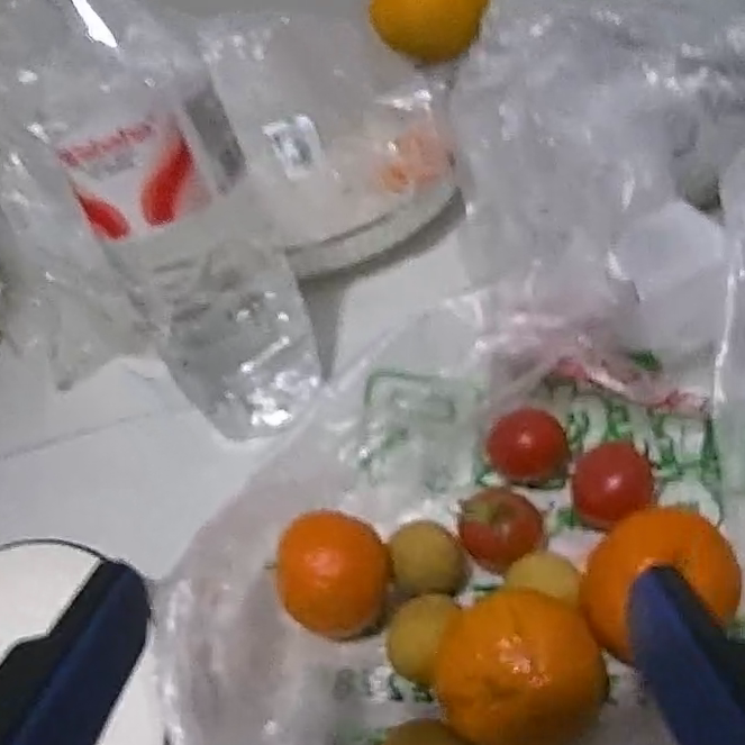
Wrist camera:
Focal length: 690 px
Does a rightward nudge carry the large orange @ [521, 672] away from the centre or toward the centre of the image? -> Away from the centre.
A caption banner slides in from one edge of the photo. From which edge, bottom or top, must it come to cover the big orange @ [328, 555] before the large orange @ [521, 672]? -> Top.
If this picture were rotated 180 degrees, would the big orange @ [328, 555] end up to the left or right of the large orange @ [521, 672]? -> Right.
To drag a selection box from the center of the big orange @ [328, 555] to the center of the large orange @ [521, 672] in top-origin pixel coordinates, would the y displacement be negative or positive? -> Positive.
